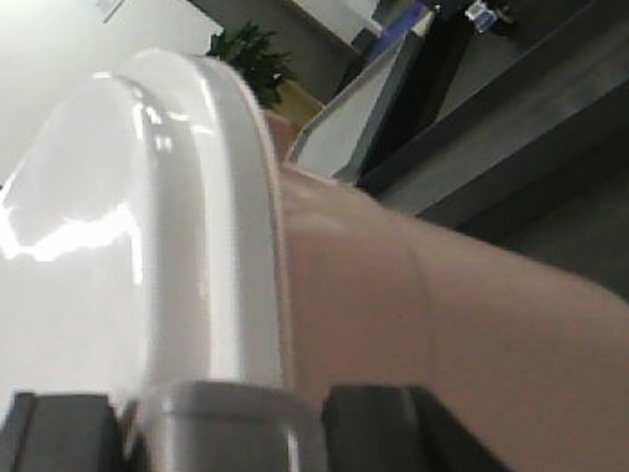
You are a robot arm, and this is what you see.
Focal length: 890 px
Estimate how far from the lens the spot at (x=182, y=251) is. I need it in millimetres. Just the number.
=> 172
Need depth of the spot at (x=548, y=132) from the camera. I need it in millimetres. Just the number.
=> 955
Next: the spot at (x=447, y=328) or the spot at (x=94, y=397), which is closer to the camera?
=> spot at (x=94, y=397)
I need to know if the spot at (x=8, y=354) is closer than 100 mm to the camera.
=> no
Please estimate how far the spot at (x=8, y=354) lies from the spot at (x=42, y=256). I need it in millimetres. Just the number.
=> 27
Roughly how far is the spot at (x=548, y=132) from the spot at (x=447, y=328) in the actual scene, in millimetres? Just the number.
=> 780
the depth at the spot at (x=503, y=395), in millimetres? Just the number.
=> 221
